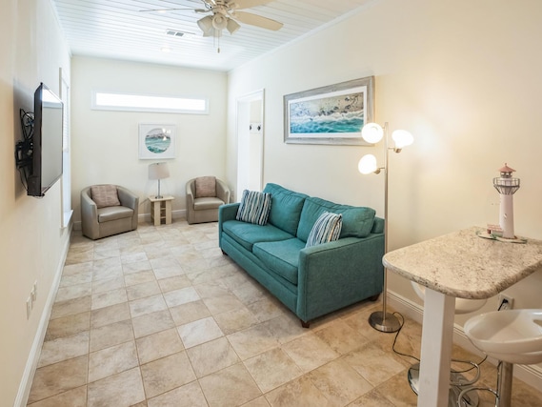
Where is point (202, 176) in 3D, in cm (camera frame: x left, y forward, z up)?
(133, 628, 52)

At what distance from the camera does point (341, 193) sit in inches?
136

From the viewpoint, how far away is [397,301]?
2942 millimetres

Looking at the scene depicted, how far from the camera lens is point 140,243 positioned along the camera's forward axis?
4.67 meters

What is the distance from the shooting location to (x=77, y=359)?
7.25 ft

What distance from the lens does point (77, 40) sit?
4.25m

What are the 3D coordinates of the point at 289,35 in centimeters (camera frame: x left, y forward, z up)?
(-22, 388, 201)

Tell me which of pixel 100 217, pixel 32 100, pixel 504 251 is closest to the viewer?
pixel 504 251

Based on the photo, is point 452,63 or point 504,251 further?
point 452,63

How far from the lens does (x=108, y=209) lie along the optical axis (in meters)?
5.08

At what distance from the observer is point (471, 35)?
2230mm

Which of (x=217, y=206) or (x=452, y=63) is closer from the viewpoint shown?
(x=452, y=63)

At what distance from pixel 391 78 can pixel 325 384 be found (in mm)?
2466

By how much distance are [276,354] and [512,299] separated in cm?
161

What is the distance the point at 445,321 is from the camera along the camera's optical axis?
1.39 meters

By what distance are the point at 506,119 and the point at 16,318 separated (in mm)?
3144

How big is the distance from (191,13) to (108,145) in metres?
3.06

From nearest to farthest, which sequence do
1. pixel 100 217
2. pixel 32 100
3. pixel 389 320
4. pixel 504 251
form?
pixel 504 251 → pixel 32 100 → pixel 389 320 → pixel 100 217

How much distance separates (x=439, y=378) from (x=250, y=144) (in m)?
5.10

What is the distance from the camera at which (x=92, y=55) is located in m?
5.03

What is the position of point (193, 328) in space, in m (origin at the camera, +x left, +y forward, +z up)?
(0.62, 2.61, -1.01)

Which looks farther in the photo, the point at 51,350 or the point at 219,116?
the point at 219,116

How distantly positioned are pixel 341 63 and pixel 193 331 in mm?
2909
